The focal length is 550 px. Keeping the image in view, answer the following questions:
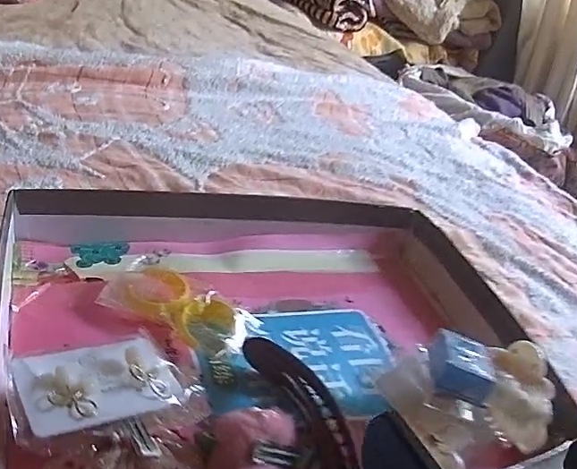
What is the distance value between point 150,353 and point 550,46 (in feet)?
6.214

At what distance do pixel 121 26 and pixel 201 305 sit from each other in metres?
0.770

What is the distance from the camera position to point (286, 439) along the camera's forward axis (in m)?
0.220

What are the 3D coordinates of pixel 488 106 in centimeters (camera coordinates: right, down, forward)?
(58.6, -35.9, 147.4)

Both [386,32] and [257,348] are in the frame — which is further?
[386,32]

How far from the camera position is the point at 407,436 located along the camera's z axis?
10.3 centimetres

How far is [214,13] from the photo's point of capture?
1.116 m

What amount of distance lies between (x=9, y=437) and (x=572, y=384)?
36.0 centimetres

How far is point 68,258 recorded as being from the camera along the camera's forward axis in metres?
0.315

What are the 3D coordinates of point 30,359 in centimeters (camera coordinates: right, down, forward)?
(-9.9, 4.9, 19.4)

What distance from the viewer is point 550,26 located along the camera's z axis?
65.04 inches

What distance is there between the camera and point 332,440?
0.747 feet

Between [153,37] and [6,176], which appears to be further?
[153,37]

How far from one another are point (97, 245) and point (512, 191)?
0.510m

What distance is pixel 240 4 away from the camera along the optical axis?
1.279 metres

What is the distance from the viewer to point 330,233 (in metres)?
0.404

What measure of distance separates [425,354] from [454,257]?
109mm

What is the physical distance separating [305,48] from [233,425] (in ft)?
2.996

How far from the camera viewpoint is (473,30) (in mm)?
1746

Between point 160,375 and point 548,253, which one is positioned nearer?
point 160,375

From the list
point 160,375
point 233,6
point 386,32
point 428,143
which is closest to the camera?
point 160,375

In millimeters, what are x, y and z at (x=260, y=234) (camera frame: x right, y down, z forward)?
(-19, 0, 380)

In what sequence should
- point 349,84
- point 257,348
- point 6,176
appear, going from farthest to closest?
point 349,84 > point 6,176 > point 257,348
